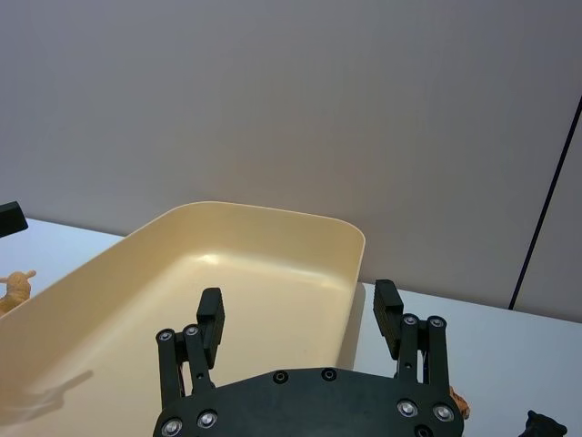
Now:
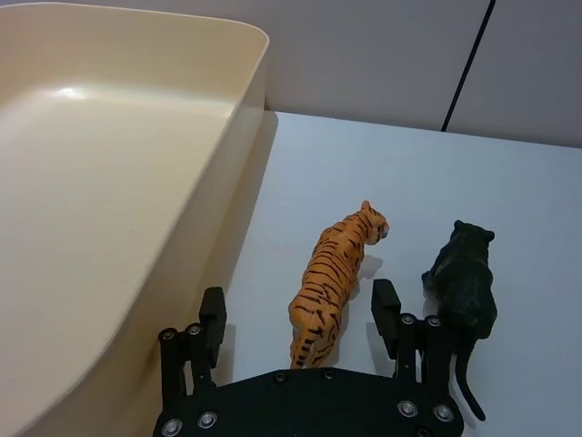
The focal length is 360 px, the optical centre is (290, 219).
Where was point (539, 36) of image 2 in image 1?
out of view
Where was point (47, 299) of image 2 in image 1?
out of view
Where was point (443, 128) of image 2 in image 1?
[510, 306]
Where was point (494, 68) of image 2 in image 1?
[552, 261]
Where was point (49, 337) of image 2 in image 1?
out of view
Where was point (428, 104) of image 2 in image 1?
[496, 284]
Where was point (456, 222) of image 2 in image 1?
[529, 412]
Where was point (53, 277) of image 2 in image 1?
hidden
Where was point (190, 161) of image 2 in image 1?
[299, 324]
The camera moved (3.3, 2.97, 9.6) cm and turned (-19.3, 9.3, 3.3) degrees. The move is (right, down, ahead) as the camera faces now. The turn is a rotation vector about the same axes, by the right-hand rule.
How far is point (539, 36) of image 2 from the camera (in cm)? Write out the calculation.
In image 1: out of view, so can't triangulate
Estimated depth ≈ 29.1 cm
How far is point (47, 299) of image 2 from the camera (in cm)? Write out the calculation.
In image 1: out of view, so can't triangulate
Estimated depth ≈ 21.5 cm
